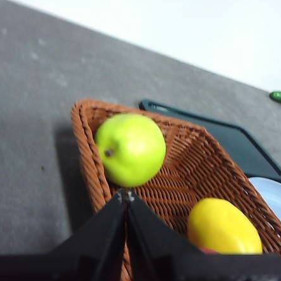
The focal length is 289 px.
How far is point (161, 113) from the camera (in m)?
0.522
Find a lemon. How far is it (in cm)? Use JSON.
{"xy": [223, 227], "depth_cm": 24.0}
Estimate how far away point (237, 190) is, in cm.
32.3
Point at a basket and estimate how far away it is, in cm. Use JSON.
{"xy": [185, 172], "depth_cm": 37.7}
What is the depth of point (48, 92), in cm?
41.3
